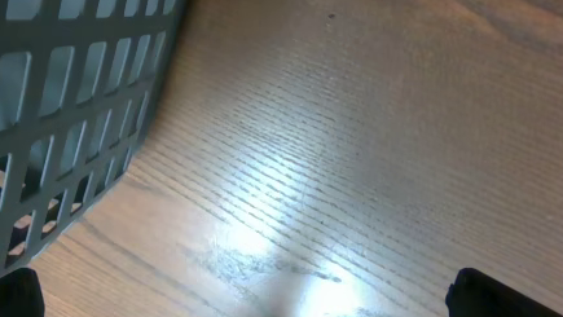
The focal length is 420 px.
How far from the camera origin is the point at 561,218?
263 mm

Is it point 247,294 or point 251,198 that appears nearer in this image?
point 251,198

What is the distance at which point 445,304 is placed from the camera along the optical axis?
0.29m

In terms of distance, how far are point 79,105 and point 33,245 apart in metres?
0.07

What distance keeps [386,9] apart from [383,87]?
0.148 feet

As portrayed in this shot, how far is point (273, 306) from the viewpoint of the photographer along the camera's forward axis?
12.66 inches

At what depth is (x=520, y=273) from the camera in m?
0.28

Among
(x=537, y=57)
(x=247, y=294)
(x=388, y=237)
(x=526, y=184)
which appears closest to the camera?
(x=537, y=57)

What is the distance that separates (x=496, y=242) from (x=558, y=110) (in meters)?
0.09

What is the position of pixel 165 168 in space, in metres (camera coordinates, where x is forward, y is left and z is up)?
(0.306, 0.087, -0.008)

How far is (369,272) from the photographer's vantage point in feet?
0.98

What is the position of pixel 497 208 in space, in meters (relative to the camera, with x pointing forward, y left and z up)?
(0.269, -0.130, -0.030)

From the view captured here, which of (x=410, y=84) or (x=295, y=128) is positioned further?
(x=295, y=128)

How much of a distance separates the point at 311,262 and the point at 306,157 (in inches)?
3.06

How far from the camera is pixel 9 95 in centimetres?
27.8

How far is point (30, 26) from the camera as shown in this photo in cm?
11.4

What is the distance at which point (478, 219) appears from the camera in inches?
10.74

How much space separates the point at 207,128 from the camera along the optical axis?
0.29 metres

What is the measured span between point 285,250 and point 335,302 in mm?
52

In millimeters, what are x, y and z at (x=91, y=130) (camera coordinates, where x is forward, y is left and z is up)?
(186, 88, 13)

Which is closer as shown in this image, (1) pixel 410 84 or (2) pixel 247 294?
(1) pixel 410 84

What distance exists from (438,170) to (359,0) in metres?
0.11

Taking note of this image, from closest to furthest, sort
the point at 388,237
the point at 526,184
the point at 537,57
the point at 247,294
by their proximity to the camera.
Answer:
1. the point at 537,57
2. the point at 526,184
3. the point at 388,237
4. the point at 247,294
